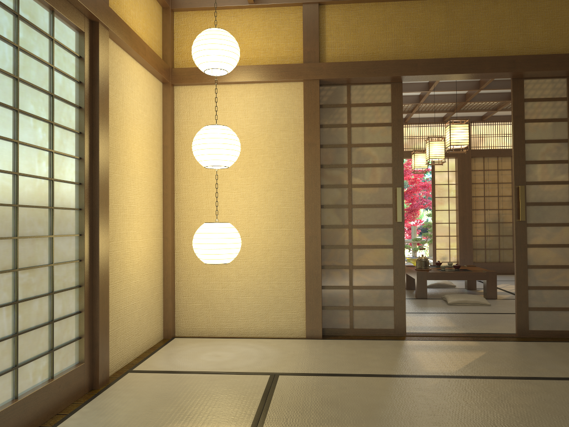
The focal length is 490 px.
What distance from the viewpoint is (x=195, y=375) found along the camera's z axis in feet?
10.5

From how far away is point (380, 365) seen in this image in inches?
133

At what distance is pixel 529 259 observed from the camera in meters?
4.24

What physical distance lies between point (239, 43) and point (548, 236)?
10.4ft

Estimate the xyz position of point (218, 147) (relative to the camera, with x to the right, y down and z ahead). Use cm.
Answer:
(-47, -47, 351)

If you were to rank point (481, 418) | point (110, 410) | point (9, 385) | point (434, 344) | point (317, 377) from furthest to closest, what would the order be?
point (434, 344), point (317, 377), point (110, 410), point (481, 418), point (9, 385)

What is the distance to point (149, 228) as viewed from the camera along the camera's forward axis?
3.98m

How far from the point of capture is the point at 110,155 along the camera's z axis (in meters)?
3.27

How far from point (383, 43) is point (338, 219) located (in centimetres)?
158

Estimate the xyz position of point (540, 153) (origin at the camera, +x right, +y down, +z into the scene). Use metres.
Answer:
(2.22, -0.52, 4.26)

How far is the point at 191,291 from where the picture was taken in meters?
4.36

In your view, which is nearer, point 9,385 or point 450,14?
point 9,385

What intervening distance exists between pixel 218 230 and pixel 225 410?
4.35ft

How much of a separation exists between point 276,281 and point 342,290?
59cm

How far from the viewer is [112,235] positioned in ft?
10.8

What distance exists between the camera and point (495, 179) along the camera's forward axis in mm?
9348

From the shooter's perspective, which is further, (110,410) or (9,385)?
(110,410)

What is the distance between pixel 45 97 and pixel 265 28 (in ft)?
7.66

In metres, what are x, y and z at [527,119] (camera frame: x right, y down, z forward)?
(2.11, -0.82, 4.27)

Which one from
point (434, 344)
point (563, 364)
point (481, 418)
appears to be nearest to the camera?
point (481, 418)

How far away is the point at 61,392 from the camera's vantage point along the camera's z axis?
2.62m

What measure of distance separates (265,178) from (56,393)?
239 cm
